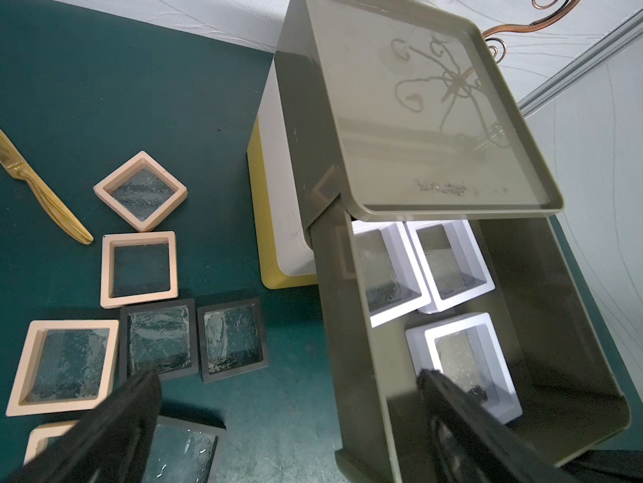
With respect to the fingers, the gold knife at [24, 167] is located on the left.
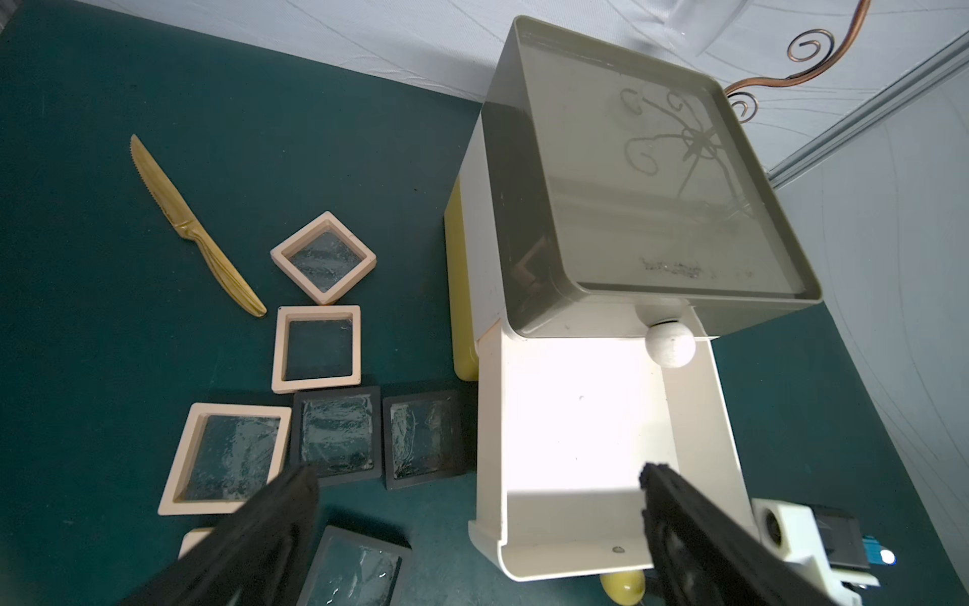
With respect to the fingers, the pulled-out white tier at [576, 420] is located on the right.
